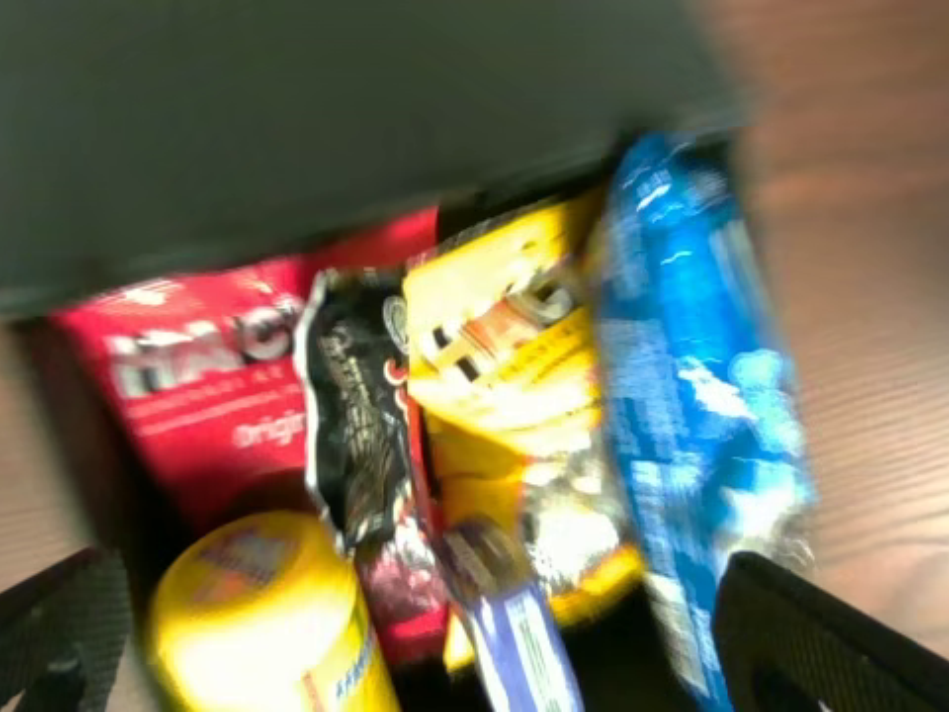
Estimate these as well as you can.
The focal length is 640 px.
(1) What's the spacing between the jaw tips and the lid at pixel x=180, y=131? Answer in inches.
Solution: Roughly 5 inches.
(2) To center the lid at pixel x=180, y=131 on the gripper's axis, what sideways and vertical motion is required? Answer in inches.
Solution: Left: 2 inches; up: 2 inches.
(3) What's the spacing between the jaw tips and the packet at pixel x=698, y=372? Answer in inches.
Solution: Roughly 4 inches.
